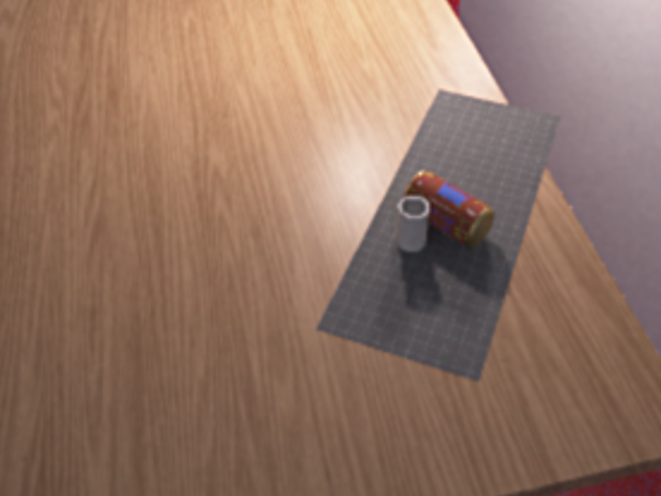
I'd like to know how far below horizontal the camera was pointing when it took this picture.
48 degrees
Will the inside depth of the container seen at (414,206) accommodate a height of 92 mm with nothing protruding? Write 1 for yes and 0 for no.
0
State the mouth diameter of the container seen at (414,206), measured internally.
37 mm
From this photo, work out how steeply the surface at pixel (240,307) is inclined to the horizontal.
0 degrees
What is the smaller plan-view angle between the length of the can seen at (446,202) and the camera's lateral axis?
43 degrees
